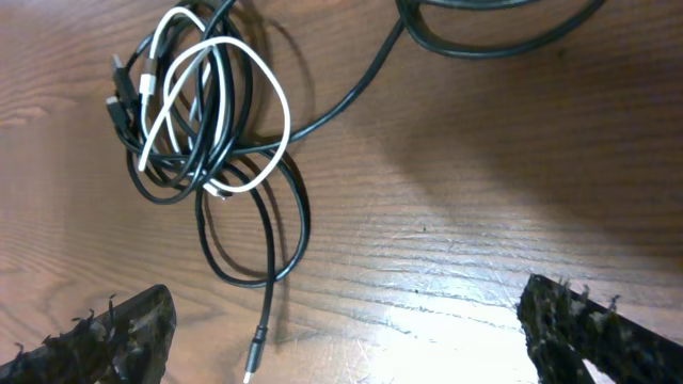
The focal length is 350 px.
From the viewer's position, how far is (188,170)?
214 mm

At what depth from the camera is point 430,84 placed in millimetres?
159

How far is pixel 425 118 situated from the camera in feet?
0.527

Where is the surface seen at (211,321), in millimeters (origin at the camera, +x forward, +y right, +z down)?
(240, -88, 91)

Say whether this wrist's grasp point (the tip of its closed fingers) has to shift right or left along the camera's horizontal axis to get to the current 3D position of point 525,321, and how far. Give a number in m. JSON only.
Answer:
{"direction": "right", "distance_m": 0.047}

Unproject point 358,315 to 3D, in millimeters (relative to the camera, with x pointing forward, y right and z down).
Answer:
(180, 10, 65)

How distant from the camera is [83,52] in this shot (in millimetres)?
335

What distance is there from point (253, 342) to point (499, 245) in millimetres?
143

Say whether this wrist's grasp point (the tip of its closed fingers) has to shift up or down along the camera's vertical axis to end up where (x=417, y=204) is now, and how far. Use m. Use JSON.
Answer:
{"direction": "up", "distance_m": 0.028}

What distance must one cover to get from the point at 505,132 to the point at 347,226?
0.087 metres

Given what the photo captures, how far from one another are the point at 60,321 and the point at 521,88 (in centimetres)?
47.4

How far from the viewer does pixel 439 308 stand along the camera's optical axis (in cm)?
15.8

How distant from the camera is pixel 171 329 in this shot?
9.6 centimetres

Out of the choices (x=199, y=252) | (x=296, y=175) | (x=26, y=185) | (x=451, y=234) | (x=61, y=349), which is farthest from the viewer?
(x=26, y=185)

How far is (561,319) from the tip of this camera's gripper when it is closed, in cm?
5.3

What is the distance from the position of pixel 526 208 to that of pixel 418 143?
2.11 inches

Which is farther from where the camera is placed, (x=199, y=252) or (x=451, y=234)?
(x=199, y=252)

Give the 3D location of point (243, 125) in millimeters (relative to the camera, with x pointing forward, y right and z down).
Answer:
(201, -55, -38)

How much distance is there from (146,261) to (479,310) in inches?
10.03

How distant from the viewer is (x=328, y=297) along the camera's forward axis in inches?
7.47

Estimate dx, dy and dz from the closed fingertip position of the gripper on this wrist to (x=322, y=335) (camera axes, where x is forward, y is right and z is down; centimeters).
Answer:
(9.7, -0.8, 4.6)

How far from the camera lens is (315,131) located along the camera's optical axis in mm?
193

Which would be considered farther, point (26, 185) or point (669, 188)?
point (26, 185)

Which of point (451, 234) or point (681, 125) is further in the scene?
point (451, 234)

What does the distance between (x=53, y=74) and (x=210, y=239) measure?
0.991 ft

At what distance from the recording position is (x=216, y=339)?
0.238 meters

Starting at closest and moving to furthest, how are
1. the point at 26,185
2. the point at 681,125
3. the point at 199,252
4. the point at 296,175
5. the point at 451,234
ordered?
the point at 681,125 → the point at 451,234 → the point at 296,175 → the point at 199,252 → the point at 26,185
